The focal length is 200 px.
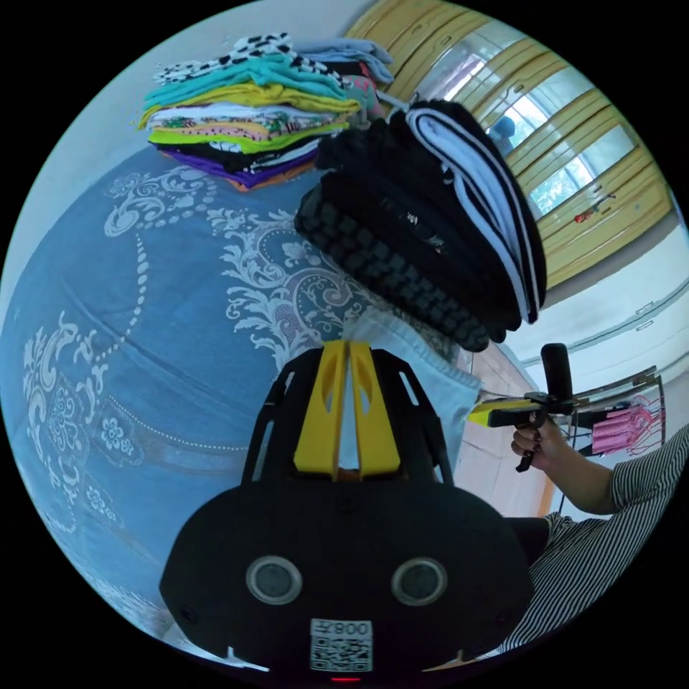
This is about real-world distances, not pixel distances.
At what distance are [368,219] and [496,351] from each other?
242.2cm

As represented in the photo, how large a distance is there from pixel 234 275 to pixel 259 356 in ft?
0.51

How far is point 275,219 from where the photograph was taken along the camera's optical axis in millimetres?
369

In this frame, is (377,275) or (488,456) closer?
(377,275)

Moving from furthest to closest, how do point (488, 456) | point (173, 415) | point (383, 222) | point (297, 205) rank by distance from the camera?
point (488, 456) → point (297, 205) → point (383, 222) → point (173, 415)

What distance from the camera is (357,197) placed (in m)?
0.27

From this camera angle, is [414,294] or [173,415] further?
[414,294]

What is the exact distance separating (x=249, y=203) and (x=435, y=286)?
0.45 meters

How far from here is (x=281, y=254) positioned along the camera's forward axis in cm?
35.3

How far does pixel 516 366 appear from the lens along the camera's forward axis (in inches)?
84.05

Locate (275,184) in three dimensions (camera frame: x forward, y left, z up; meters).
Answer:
(0.396, 0.187, 0.430)

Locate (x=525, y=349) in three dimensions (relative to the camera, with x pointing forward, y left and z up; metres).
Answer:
(1.842, -2.103, 0.024)

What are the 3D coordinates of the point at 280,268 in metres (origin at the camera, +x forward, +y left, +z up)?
(0.345, 0.125, 0.154)

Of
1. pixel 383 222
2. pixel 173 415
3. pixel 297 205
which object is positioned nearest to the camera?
pixel 173 415

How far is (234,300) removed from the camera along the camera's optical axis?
0.30 meters

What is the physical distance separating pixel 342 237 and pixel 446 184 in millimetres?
187

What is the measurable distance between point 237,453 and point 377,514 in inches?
10.97

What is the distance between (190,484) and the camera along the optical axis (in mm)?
200

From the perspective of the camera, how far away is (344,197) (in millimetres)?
273

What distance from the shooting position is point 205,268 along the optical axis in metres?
0.29

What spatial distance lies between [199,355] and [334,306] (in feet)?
0.80

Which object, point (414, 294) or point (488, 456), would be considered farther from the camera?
point (488, 456)

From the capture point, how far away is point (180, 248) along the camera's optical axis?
0.28m
